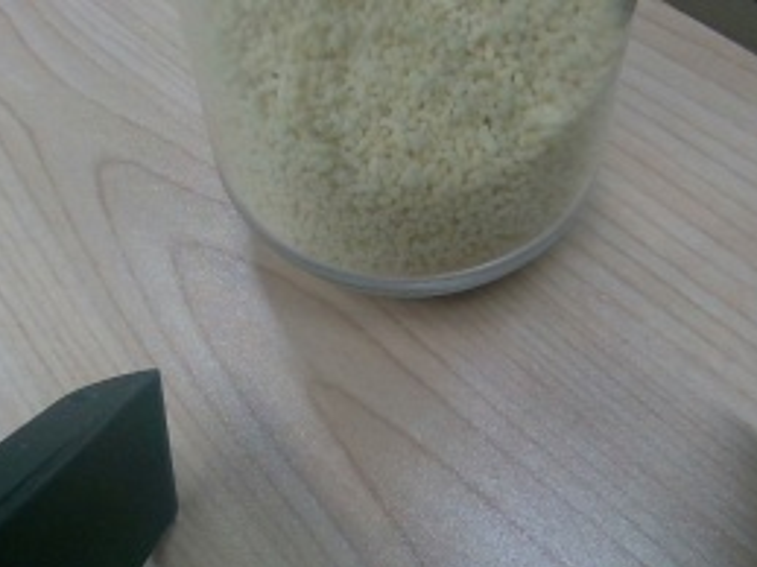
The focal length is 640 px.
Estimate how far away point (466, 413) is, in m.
0.113
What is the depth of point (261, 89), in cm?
9.0
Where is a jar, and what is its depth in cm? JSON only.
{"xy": [410, 112], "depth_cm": 8.9}
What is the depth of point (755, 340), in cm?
12.0
